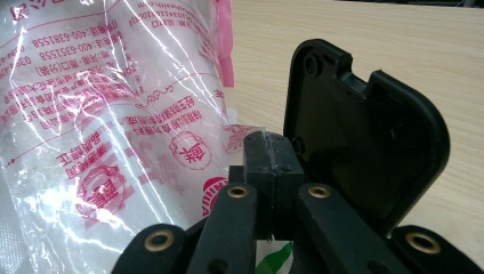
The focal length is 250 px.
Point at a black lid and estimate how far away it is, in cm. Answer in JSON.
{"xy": [365, 129], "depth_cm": 8.9}
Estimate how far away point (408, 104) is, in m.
0.07
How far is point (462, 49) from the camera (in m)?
0.30
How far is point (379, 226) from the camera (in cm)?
7.8
